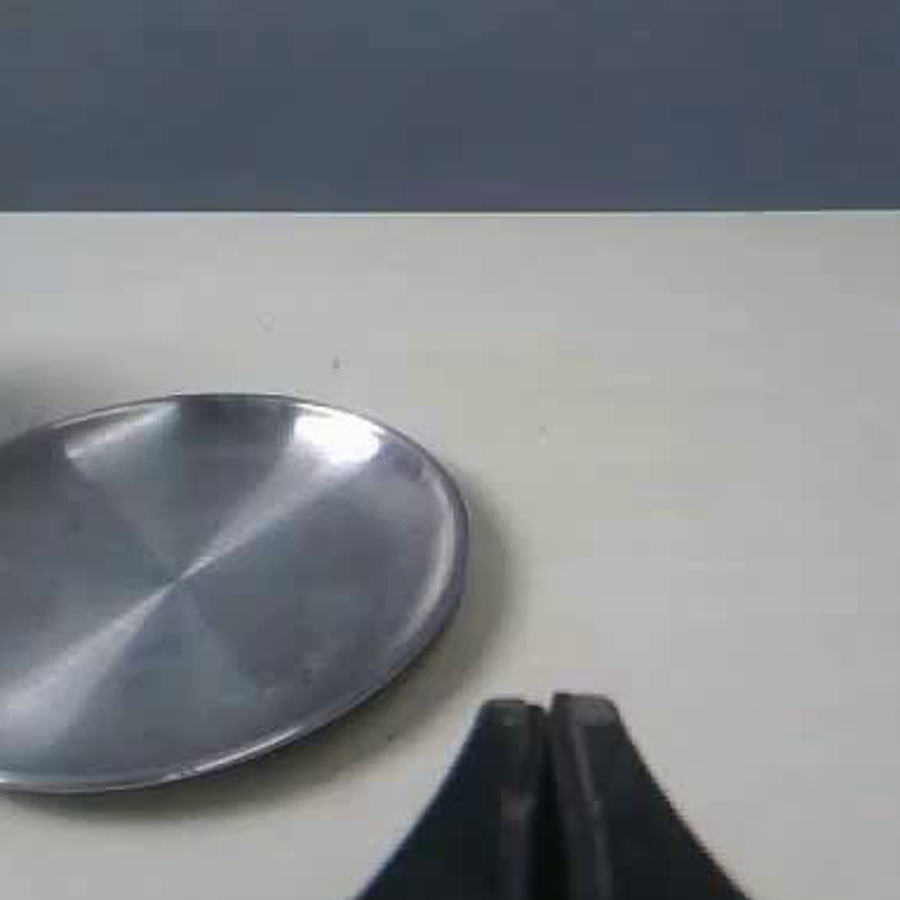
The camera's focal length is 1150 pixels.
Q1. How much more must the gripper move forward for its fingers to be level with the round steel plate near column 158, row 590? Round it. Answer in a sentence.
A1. The axial distance from the jaws to the round steel plate near column 158, row 590 is 10 inches.

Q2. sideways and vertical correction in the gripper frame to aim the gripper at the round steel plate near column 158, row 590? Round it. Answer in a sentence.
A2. The alignment correction needed for the round steel plate near column 158, row 590 in the tool frame is 5 inches to the left and 4 inches down.

